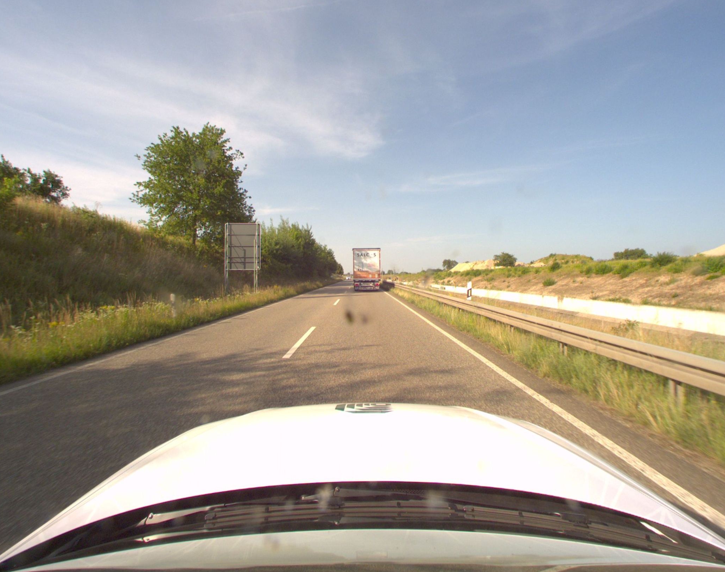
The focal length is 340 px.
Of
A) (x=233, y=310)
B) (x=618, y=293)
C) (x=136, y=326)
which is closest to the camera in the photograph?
(x=136, y=326)

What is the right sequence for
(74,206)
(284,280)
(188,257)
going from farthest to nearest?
(284,280) → (188,257) → (74,206)

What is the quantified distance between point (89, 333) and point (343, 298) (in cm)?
1649

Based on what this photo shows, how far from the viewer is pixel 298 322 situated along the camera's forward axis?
452 inches

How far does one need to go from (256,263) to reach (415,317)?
46.4 ft

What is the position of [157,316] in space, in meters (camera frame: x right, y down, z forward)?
(-5.85, 0.86, 9.65)

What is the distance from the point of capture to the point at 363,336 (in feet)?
28.2

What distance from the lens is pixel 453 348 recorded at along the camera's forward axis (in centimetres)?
715

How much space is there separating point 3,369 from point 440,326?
9221mm

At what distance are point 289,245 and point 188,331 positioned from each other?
133 feet

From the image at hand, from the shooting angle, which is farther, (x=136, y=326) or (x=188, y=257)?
(x=188, y=257)

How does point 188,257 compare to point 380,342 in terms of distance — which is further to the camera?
point 188,257

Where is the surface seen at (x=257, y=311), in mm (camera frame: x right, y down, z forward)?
(-4774, 1148, 15445)

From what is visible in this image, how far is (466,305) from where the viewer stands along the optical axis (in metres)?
10.7

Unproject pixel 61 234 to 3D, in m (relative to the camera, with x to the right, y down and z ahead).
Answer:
(-12.97, -2.19, 14.44)

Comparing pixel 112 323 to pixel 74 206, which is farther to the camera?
pixel 74 206

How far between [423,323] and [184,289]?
1376 centimetres

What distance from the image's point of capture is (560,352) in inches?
224

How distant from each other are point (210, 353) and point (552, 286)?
81986 millimetres

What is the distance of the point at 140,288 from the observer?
14605 mm

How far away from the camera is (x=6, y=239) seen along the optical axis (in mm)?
11640

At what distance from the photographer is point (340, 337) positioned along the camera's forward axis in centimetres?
864

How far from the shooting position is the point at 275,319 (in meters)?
12.4
